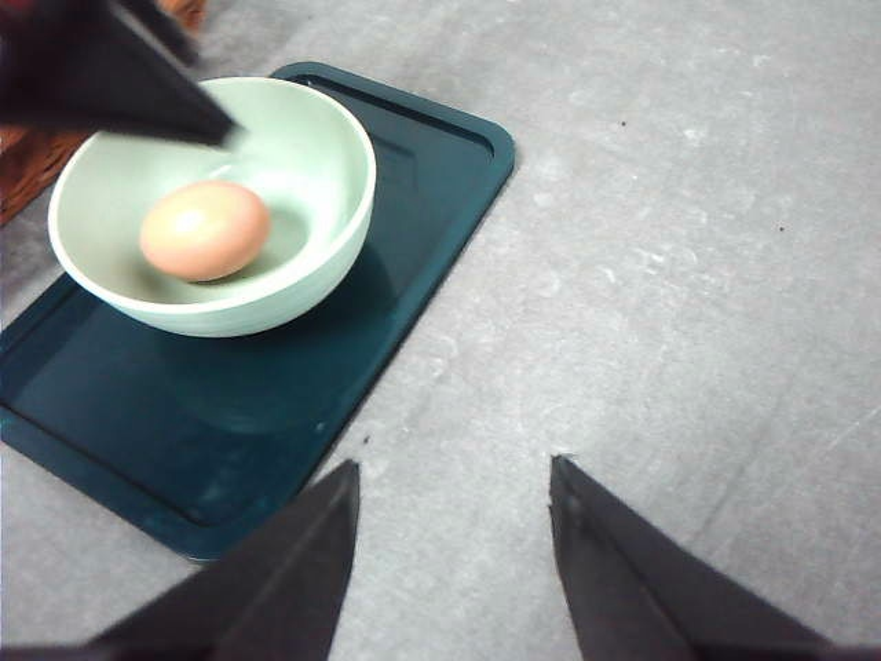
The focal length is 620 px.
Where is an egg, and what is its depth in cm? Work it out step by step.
Pixel: (207, 230)
Endpoints: (204, 181), (204, 280)
Span in pixels = 280 - 181 = 99 px
Real span ~ 4.5 cm
Depth = focal length * real span / span in pixels = 620 * 4.5 / 99 = 28.2 cm
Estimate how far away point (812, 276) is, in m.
0.309
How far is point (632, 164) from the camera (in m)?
0.349
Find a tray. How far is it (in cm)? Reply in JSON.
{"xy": [190, 434], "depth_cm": 26.4}
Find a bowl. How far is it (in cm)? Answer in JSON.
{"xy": [300, 152], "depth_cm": 30.2}
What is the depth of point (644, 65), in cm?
39.3
